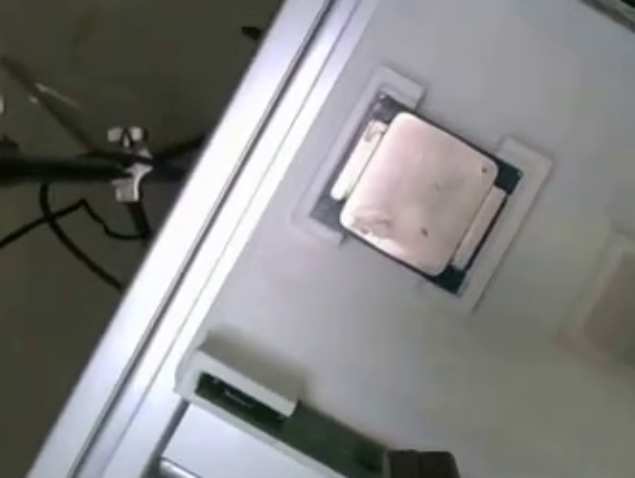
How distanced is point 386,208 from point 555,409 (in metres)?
0.09

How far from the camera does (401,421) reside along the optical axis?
0.840ft

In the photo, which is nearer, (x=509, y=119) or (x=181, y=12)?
(x=509, y=119)

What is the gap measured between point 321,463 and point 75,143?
3.288 feet

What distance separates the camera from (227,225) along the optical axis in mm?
264

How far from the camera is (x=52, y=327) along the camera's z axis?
1.17 meters

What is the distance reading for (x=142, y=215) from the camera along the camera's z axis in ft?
2.56

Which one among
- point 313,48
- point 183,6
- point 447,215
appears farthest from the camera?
point 183,6

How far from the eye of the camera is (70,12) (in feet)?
3.74

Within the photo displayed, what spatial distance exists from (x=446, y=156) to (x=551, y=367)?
80mm

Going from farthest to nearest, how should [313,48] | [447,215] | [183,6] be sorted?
[183,6] → [313,48] → [447,215]

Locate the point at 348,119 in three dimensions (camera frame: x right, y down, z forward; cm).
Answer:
(1.0, -3.8, 24.1)

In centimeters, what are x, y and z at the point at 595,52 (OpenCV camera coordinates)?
(9.3, -6.2, 24.3)

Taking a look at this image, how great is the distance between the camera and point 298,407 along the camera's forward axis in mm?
252

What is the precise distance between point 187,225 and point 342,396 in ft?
0.26

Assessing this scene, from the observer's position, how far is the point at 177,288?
267 mm

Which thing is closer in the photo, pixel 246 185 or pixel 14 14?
pixel 246 185

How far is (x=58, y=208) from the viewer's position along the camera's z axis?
115.5 cm

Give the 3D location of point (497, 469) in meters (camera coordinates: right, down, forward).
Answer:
(0.061, 0.077, 0.255)

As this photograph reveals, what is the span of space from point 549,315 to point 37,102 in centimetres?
105.0

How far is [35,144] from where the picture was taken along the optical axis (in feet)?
3.77

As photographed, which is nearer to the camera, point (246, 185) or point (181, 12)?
point (246, 185)

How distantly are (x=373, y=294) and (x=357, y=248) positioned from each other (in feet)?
0.05
